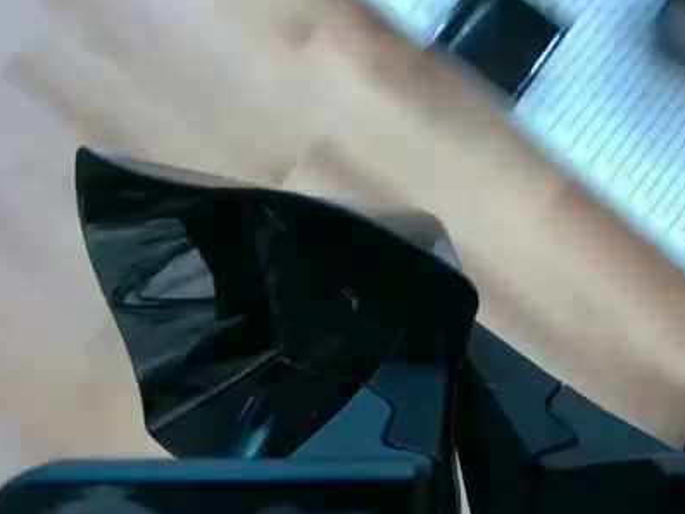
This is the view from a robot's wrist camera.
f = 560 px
Question: What's the distance between the surface at [125, 273] and the surface at [466, 330]?
a: 21 millimeters
b: 41 millimeters
c: 81 millimeters
d: 11 millimeters
Answer: c: 81 millimeters

Question: I wonder if the surface at [97, 363] is further away from the camera than the surface at [466, 330].
a: No
b: Yes
Answer: b: Yes

Question: Let me know the depth of the surface at [131, 38].
a: 1260 millimeters
b: 643 millimeters
c: 167 millimeters
d: 328 millimeters
Answer: d: 328 millimeters

Question: Does the gap between the lens and the surface at [609, 378] exceed 430 millimeters?
a: No
b: Yes
Answer: a: No

Question: If you measured straight from the surface at [131, 38] to the surface at [147, 85] with a ruler, what would you get?
a: 13 millimeters
b: 6 millimeters
c: 62 millimeters
d: 29 millimeters
Answer: d: 29 millimeters

Question: Roughly how far is the surface at [609, 378] from the surface at [97, 363] in the actual scene?
a: 282 millimeters
b: 137 millimeters
c: 581 millimeters
Answer: a: 282 millimeters

Question: Say whether the surface at [207, 480] sits closer to the lens than the surface at [125, 273] does.
a: Yes
b: No
Answer: a: Yes

